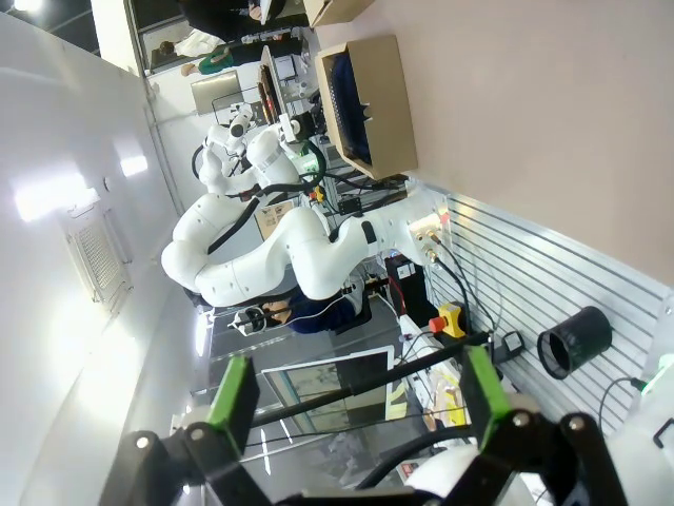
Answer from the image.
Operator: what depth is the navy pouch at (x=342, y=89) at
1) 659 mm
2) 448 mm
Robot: 1) 659 mm
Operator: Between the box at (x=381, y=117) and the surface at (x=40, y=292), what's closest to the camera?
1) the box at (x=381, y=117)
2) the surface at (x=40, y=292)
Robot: 1) the box at (x=381, y=117)
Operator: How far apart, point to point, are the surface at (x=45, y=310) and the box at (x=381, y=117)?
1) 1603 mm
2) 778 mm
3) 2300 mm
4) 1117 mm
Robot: 3) 2300 mm
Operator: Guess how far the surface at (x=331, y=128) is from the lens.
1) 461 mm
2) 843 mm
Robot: 2) 843 mm
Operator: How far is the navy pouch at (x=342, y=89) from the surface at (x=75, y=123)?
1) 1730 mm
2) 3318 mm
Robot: 2) 3318 mm
